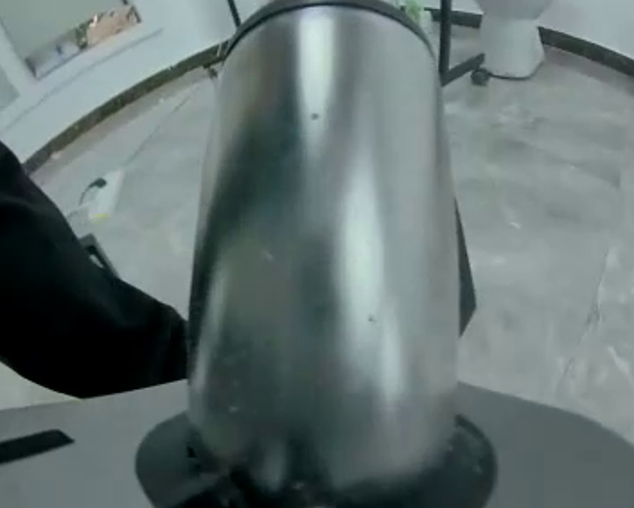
what is distance of the spot at (164, 284) to the camera
[metres] Answer in JSON.
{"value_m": 0.506}
For this image, determine the depth of the spot at (184, 9). [metres] Answer in JSON.
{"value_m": 1.121}
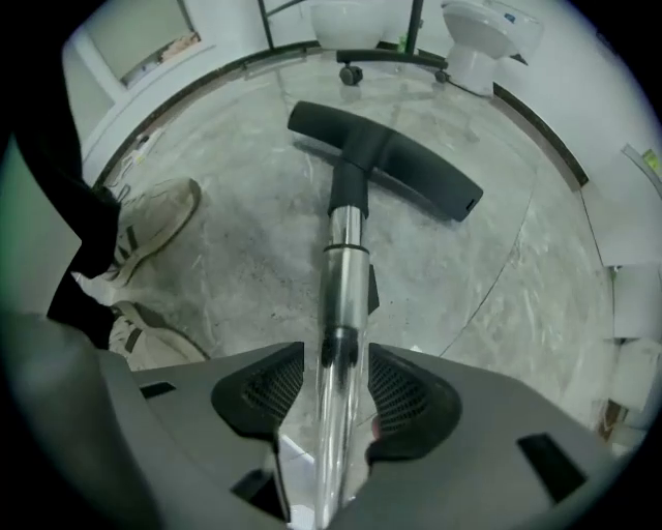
what is distance of the spot at (384, 149) to the camera
[metres] Answer in JSON.
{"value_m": 0.137}
For this image, determine the depth of the spot at (247, 341). [metres] Answer in JSON.
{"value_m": 0.131}
